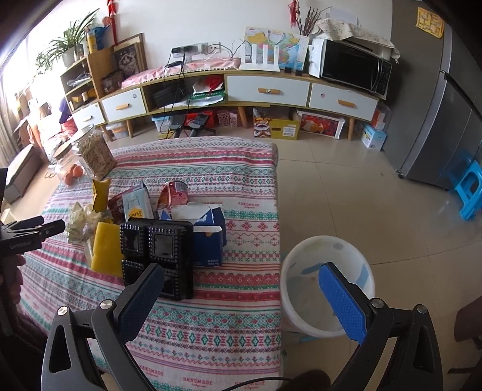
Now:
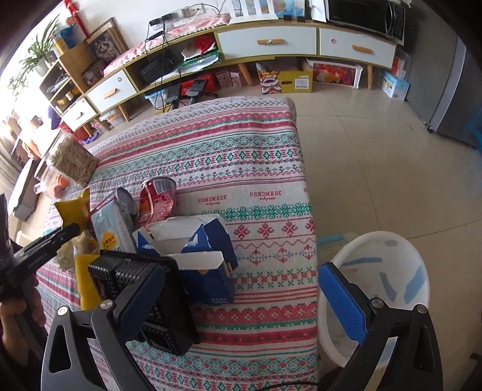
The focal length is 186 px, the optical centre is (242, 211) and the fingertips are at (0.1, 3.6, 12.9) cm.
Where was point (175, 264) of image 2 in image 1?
[191, 227]
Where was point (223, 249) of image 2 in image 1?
[221, 226]
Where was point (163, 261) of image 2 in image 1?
[184, 224]
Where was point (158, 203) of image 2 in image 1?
[174, 198]
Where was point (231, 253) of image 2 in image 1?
[224, 233]
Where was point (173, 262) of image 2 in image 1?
[190, 225]
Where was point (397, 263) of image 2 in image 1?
[344, 263]
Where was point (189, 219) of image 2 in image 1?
[201, 205]
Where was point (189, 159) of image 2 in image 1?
[197, 176]
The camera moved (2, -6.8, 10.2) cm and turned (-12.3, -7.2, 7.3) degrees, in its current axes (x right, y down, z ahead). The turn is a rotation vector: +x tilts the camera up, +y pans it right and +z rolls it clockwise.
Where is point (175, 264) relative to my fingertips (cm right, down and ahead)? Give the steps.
In image 1: (191, 227)
Lens distortion: small
Corrected for the turn = (191, 227) rotated by (12.3, 7.2, -7.3) degrees = (215, 192)
Shift in y = 192 - 264 = -72 px
Pixels from centre = 192 - 211 = -19 px
Depth = (focal length × move down - pixels from centre × move ahead) / shift = (186 × (-6.8) - (-19) × 10.2) / (-72) = (-1264.8 - (-193.8)) / (-72) = -1071 / (-72) = 14.9 cm
Right of the camera ≈ -5.8 cm
Down from the camera ≈ 4.6 cm
Offset = (right, down, depth) - fingertips = (-5.8, 4.6, 14.9) - (0.1, 3.6, 12.9) = (-5.9, 1.0, 2.0) cm
Between the fingers? no
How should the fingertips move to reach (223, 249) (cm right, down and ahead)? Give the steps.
In image 1: (221, 226)
Lens distortion: small
Corrected for the turn = (221, 226) rotated by (12.3, 7.2, -7.3) degrees = (244, 187)
Shift in y = 187 - 249 = -62 px
Pixels from centre = 187 - 211 = -24 px
Depth = (focal length × move down - pixels from centre × move ahead) / shift = (186 × (-6.8) - (-24) × 10.2) / (-62) = (-1264.8 - (-244.8)) / (-62) = -1020 / (-62) = 16.5 cm
Right of the camera = (x - centre x) × depth / focal length = (223 - 242) × 16.5 / 186 = -1.7 cm
Down from the camera = (y - centre y) × depth / focal length = (249 - 211) × 16.5 / 186 = 3.4 cm
Offset = (right, down, depth) - fingertips = (-1.7, 3.4, 16.5) - (0.1, 3.6, 12.9) = (-1.8, -0.2, 3.6) cm
Between the fingers? no
